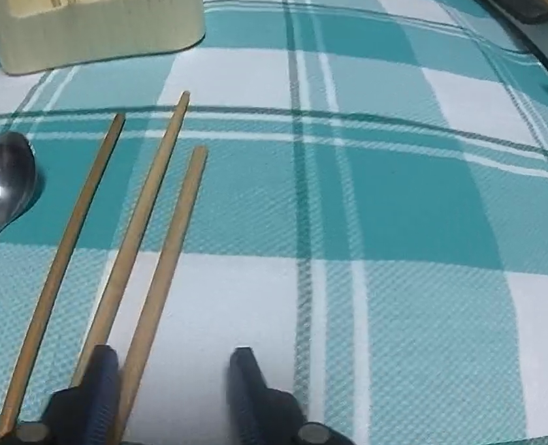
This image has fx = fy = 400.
the surface at 257,400-to-surface at 341,151 depth gap ... 114 millimeters
range to the surface at 203,32 ... 270 millimeters
the surface at 481,263 depth (from camera) ... 170 millimeters
the surface at 311,327 z-depth ... 145 millimeters
the surface at 24,410 distance from lens ... 110 millimeters
the surface at 99,374 distance from lens ... 94 millimeters
the surface at 341,151 to the surface at 24,410 straight line ... 186 millimeters
